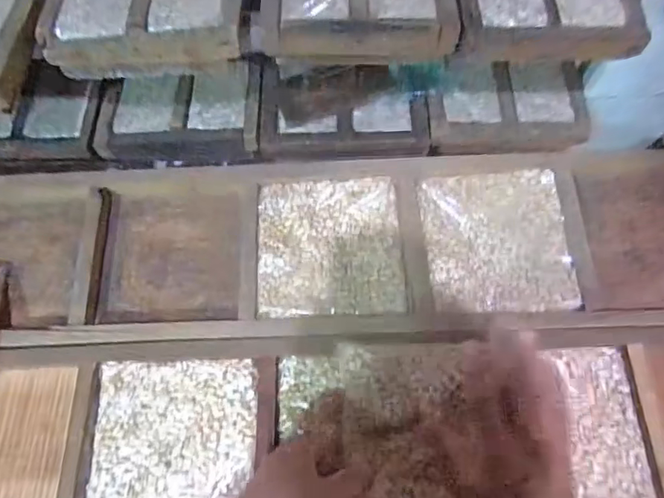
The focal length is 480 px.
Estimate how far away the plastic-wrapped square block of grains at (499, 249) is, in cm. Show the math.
Endpoints: (425, 239), (566, 239)
True span ≈ 17.0 cm
Span in the image = 566 − 425 = 141 px
Distance = focal length × true span / span in the image = 480 × 17.0 / 141 = 57.9 cm
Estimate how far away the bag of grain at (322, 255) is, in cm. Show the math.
Endpoints: (258, 247), (401, 247)
True span ≈ 17.5 cm
Span in the image = 401 − 258 = 143 px
Distance = focal length × true span / span in the image = 480 × 17.5 / 143 = 58.7 cm
